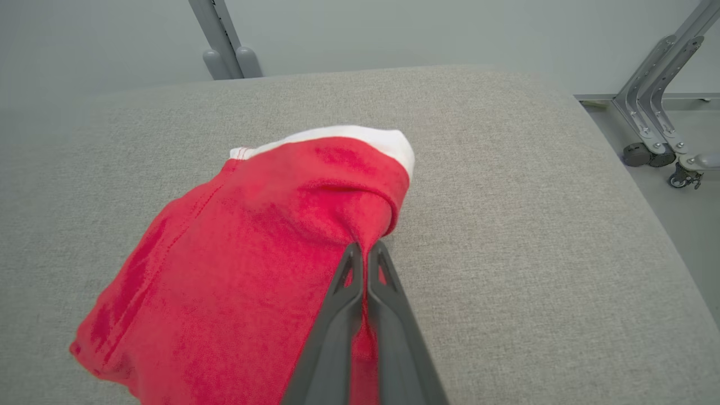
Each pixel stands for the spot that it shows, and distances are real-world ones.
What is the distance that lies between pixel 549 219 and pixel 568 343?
8.8 cm

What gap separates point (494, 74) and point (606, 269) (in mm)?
236

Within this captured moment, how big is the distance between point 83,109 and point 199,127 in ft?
0.516

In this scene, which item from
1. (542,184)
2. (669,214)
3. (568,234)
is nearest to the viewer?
(568,234)

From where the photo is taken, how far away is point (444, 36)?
0.563m

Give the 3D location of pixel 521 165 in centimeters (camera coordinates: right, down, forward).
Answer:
(13.3, -5.0, 22.8)

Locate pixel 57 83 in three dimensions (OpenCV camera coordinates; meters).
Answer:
(-0.687, -0.324, 0.590)

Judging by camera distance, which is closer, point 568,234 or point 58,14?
point 568,234

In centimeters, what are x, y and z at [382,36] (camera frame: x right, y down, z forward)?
(4.5, -38.5, 55.7)

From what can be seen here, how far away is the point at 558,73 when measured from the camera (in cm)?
63.8

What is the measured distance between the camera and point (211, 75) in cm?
60.2

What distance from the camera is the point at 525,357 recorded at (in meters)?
0.155

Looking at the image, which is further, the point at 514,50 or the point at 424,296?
the point at 514,50

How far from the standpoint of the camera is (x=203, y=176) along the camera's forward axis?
8.87 inches

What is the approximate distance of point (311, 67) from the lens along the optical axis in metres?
0.604

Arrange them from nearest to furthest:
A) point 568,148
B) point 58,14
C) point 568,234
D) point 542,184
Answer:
point 568,234, point 542,184, point 568,148, point 58,14

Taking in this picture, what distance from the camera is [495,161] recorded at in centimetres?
22.9

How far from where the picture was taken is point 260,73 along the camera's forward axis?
603mm

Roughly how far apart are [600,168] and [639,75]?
69.1 cm

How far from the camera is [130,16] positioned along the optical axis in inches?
19.43

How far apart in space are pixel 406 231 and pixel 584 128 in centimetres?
21.6

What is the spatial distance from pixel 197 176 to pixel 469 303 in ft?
0.745
